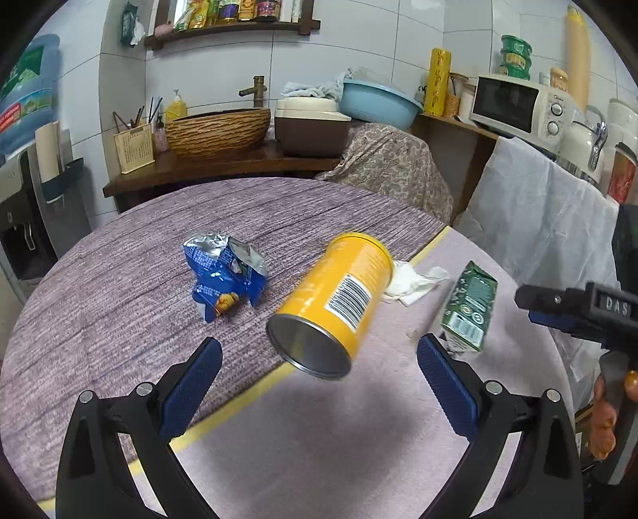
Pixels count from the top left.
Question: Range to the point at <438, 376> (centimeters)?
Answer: 8.4 centimeters

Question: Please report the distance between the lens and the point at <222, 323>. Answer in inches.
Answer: 8.4 inches

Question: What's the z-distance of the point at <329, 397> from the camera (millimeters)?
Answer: 171 millimeters

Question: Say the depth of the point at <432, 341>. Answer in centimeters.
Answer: 9.8 centimeters

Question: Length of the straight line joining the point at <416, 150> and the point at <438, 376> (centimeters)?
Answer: 85.9 centimeters

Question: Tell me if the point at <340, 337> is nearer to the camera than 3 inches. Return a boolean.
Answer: false

